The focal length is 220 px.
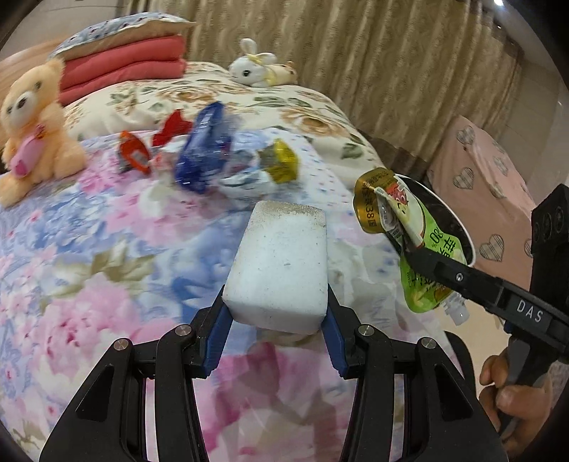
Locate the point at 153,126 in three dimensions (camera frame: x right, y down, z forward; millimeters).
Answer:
(-278, -247, 408)

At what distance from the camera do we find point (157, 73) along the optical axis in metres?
0.557

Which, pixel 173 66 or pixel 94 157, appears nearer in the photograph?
pixel 94 157

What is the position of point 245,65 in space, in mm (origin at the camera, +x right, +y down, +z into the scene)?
(-100, -604, 613)

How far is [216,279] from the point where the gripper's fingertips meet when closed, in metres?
0.063

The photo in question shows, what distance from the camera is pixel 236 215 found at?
228 mm

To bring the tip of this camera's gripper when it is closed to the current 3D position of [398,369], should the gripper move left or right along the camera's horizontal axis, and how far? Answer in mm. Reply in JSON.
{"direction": "right", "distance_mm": 47}

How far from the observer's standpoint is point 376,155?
510mm

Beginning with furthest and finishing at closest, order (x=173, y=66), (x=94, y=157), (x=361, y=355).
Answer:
(x=173, y=66), (x=94, y=157), (x=361, y=355)

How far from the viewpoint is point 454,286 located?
101 millimetres

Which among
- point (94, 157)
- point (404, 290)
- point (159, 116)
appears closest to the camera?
point (404, 290)

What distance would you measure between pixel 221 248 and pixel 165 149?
118 mm

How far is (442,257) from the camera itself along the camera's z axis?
0.113 m

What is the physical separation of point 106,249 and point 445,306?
298mm

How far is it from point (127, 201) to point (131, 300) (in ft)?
0.427

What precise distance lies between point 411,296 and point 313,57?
5.265 ft

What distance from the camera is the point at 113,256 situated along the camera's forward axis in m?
0.163

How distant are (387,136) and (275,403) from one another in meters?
1.888

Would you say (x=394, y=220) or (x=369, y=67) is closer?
(x=394, y=220)

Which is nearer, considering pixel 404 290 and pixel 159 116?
pixel 404 290

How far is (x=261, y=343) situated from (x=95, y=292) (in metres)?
0.145

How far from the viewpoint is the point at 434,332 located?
6.63 inches

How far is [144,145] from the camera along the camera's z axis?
250 millimetres

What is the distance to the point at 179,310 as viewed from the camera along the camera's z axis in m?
0.148

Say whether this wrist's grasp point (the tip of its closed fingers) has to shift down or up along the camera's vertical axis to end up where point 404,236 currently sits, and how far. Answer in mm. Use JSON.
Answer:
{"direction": "up", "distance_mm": 33}

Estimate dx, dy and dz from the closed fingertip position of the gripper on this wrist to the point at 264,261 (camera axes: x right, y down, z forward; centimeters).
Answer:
(-0.5, -2.1, -2.3)

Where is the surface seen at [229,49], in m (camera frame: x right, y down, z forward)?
(-0.305, -1.262, 1.093)
